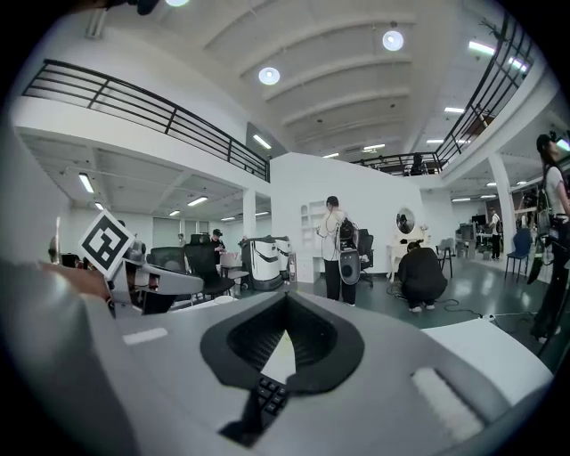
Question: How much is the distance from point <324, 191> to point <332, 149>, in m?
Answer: 4.42 m

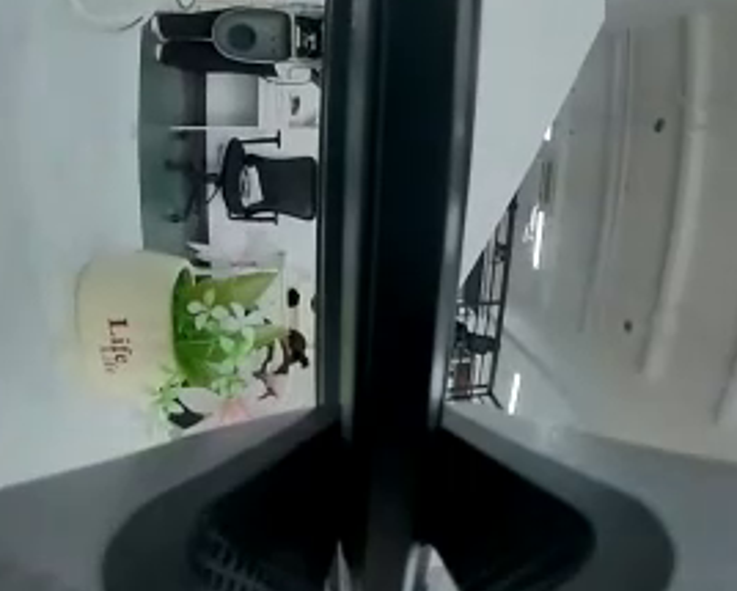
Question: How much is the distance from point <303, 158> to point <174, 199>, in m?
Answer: 0.96 m

